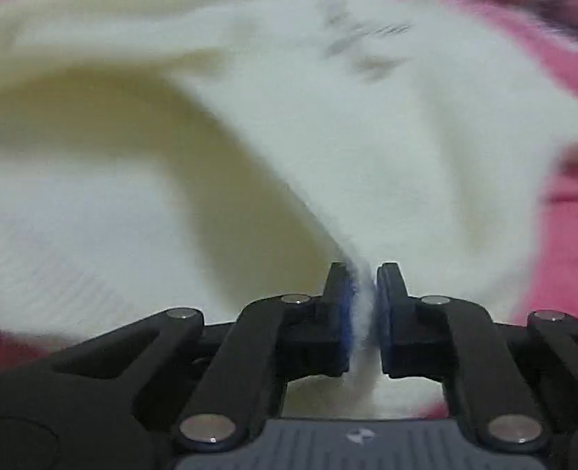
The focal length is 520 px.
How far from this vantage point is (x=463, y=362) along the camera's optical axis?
0.251 feet

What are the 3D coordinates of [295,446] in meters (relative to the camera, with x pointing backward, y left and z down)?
(-0.060, 0.000, 0.026)

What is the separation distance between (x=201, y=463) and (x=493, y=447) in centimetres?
3.5

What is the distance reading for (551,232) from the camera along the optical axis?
0.32 m

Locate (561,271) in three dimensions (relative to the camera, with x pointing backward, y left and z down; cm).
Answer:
(-28.6, -16.3, 2.6)

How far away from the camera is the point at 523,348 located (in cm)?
8.6

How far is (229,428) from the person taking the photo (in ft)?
0.21

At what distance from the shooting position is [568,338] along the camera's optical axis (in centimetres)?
7.9

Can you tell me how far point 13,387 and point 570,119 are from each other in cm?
43.3

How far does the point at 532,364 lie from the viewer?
0.08 metres

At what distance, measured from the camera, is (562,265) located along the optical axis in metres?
0.29

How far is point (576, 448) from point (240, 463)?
40mm

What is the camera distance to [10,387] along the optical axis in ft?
0.22

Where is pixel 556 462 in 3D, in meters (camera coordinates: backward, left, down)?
(-0.054, -0.031, 0.030)

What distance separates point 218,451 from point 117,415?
0.049 feet

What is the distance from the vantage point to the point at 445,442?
0.194 ft
